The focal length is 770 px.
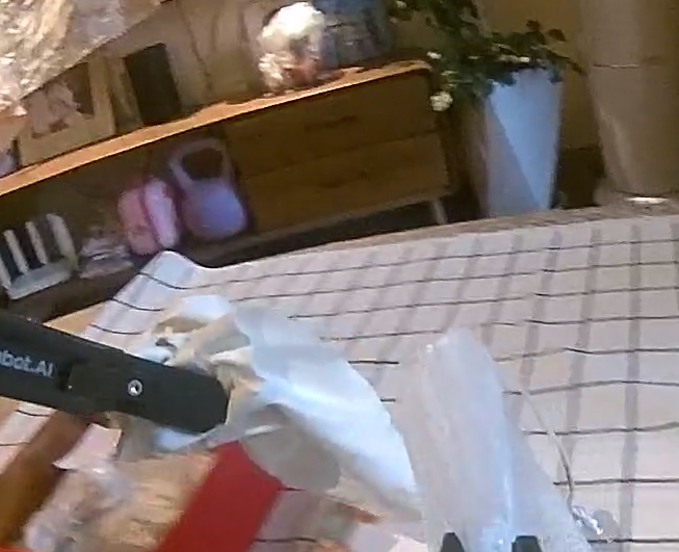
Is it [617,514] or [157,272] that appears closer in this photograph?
[617,514]

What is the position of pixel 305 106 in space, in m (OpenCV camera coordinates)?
(-0.092, -0.414, 1.873)

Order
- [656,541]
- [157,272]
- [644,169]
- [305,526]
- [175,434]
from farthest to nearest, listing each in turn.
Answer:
[644,169]
[157,272]
[305,526]
[656,541]
[175,434]

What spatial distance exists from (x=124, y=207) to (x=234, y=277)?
4.189 feet

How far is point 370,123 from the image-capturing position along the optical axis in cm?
187.5

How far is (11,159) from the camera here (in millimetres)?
2227

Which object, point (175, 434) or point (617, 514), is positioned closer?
point (175, 434)

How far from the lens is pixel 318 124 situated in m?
1.886

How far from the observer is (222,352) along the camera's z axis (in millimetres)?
259

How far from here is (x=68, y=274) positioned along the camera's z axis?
7.114 feet

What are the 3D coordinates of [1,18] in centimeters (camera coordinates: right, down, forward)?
(-100.0, -75.4, 201.5)

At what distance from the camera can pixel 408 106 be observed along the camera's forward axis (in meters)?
1.857

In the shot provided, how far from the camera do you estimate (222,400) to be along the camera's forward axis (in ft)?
0.827

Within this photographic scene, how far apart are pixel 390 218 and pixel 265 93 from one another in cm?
47.8

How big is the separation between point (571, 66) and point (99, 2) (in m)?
1.275

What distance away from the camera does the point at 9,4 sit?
6.567ft

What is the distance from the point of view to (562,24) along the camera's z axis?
6.265 ft

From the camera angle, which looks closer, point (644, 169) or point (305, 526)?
point (305, 526)

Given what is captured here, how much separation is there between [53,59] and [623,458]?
2.051 metres

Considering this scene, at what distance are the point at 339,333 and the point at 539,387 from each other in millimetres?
208

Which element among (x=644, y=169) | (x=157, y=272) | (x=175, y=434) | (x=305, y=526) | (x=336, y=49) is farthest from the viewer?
(x=336, y=49)

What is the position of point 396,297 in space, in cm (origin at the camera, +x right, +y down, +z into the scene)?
(5.1, 1.9, 68.9)

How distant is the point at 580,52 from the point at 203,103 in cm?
104.8
